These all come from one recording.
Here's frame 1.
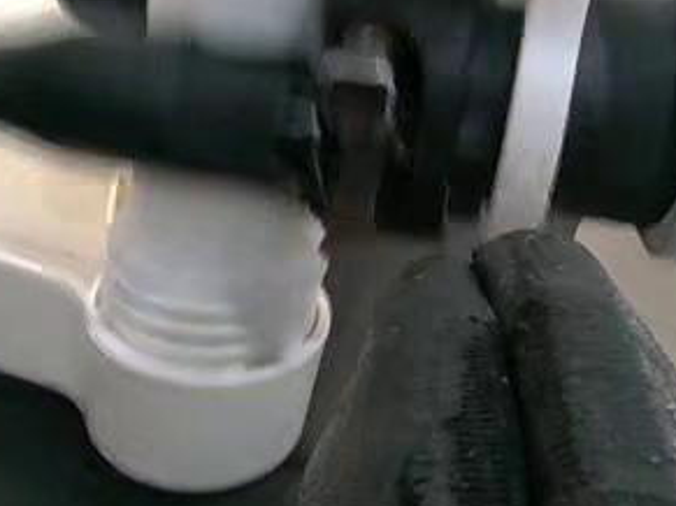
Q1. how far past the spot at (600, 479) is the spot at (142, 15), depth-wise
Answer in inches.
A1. 6.5 inches.

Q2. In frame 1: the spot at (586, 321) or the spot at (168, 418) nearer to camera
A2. The spot at (586, 321).

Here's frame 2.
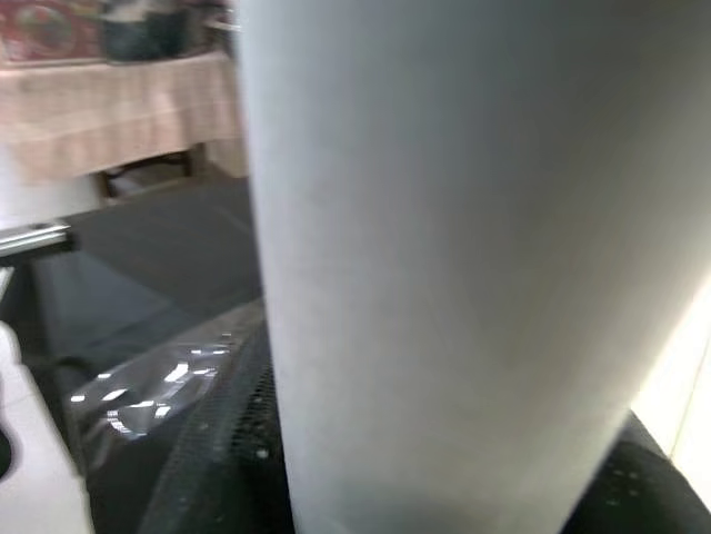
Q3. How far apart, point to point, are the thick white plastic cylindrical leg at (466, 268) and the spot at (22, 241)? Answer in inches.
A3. 8.5 inches.

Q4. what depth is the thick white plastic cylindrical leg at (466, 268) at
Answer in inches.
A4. 2.0 inches.

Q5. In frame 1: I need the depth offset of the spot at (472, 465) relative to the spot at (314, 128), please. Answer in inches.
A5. -4.7 inches.

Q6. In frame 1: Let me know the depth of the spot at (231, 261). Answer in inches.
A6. 8.9 inches.

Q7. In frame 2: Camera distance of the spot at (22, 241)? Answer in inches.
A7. 7.8 inches.

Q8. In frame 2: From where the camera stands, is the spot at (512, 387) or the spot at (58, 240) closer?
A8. The spot at (512, 387).

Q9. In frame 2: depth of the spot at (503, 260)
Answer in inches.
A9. 1.9 inches.

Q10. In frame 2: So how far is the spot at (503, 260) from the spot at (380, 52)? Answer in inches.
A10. 1.0 inches.

